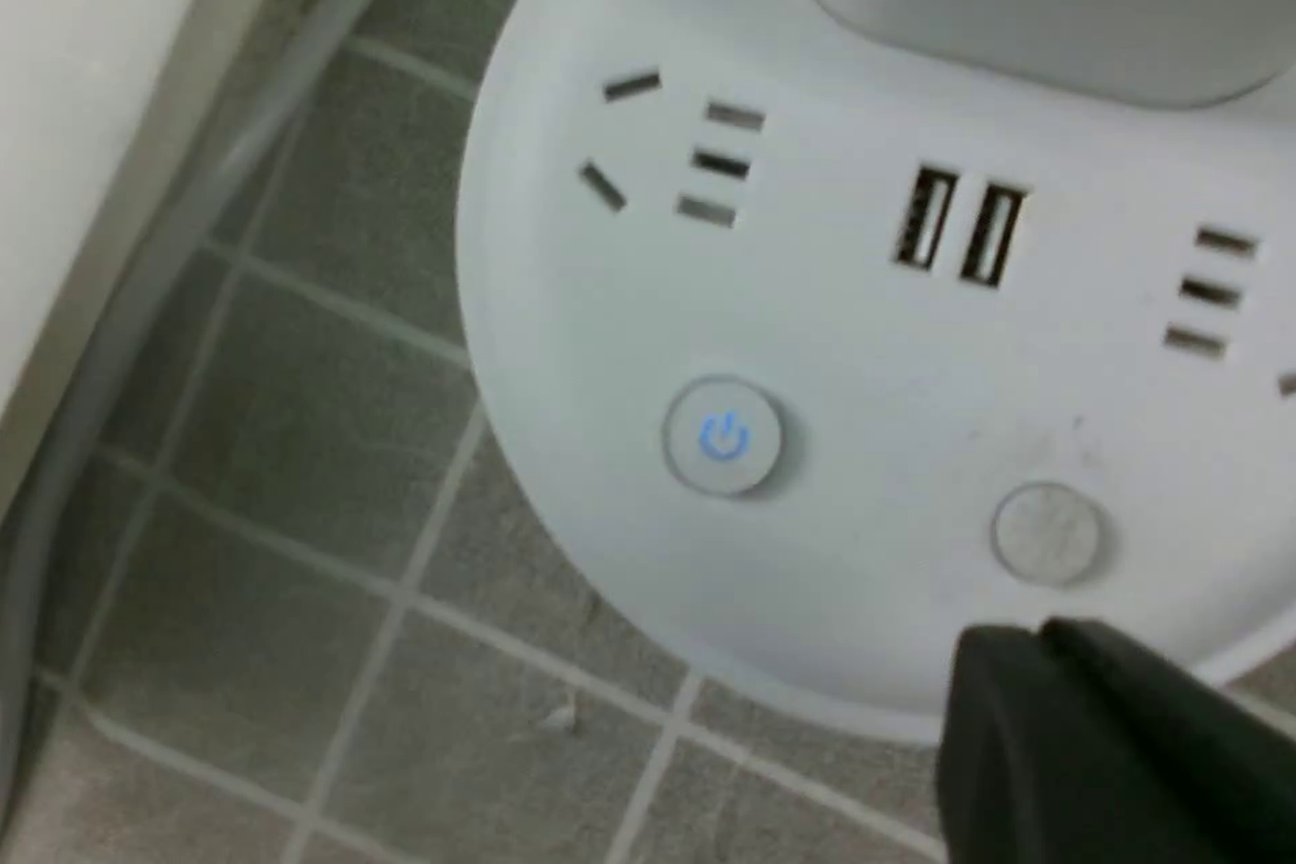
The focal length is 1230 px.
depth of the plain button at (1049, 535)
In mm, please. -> I'd say 157 millimetres.
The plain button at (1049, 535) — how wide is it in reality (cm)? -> Approximately 1.4 centimetres.
